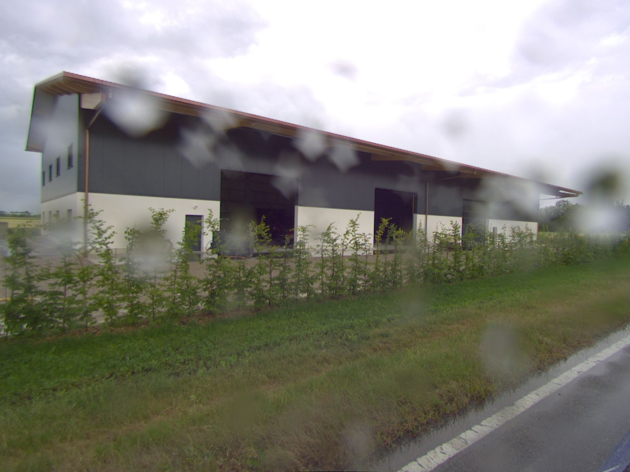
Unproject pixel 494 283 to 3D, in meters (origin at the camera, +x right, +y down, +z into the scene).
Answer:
(5.70, 1.44, 12.17)

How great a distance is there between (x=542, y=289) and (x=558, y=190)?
49956 millimetres

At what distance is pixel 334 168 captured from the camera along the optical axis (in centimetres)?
3019

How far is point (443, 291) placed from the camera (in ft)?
34.5

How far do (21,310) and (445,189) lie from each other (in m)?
38.6

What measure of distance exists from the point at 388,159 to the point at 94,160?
2244cm

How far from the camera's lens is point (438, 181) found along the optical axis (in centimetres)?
3875

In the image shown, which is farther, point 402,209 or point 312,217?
point 402,209

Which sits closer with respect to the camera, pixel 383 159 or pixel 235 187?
pixel 383 159

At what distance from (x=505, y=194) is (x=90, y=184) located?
4451cm

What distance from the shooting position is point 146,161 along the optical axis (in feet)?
71.8

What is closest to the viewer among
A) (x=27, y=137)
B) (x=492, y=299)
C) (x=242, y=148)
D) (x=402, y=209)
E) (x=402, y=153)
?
(x=492, y=299)

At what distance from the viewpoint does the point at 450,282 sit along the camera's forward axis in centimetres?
1154

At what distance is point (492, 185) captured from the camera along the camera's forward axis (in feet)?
149

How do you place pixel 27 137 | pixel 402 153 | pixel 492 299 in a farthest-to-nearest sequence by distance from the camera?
1. pixel 27 137
2. pixel 402 153
3. pixel 492 299

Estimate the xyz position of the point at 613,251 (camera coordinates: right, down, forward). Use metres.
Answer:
(17.04, 0.85, 21.60)

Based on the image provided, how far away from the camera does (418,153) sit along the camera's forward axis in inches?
1120

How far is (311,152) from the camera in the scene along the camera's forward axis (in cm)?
2883

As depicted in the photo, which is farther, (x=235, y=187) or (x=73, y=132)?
(x=235, y=187)

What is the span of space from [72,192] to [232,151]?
8930 mm

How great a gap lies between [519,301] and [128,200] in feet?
64.2

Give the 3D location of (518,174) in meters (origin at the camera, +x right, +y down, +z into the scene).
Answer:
(20.60, -5.99, 38.60)

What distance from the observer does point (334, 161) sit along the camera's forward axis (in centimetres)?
3020
